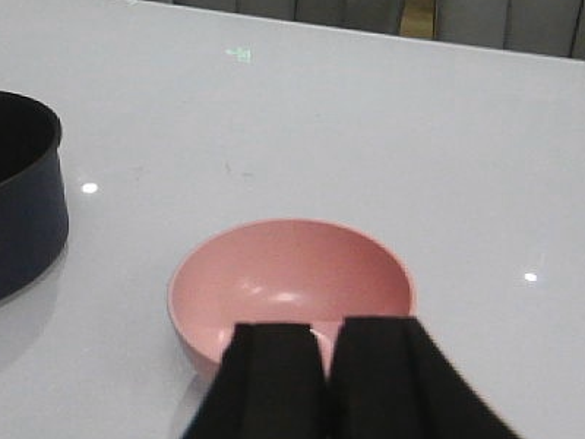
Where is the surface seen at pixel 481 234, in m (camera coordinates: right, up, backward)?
(0.143, -0.011, -0.542)

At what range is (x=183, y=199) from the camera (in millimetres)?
575

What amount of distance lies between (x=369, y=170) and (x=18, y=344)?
0.315 meters

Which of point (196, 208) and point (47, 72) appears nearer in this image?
point (196, 208)

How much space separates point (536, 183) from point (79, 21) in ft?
2.034

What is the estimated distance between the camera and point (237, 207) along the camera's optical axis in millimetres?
569

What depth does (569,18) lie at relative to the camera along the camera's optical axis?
1.236 meters

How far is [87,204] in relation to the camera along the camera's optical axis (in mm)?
567

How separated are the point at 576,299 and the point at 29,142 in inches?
16.07

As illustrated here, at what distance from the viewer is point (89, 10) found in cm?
96.1

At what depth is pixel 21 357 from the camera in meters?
0.431

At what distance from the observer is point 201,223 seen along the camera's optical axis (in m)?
0.548

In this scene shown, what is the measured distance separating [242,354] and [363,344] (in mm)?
19

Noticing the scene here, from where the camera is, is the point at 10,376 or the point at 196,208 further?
the point at 196,208

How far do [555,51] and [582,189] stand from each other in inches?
29.38

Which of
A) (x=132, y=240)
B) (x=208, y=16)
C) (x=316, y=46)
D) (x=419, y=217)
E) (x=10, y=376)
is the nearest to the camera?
(x=10, y=376)

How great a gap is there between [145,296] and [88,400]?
8.9 centimetres

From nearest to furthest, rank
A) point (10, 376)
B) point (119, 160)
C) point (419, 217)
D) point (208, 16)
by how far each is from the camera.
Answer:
point (10, 376) → point (419, 217) → point (119, 160) → point (208, 16)

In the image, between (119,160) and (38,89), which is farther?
(38,89)

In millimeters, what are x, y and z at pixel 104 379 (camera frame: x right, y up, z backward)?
(-106, -90, -417)

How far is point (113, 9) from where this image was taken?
97.0 cm

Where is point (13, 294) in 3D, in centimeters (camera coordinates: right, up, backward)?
(-18.0, -4.8, -47.6)

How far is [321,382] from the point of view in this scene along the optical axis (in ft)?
0.340
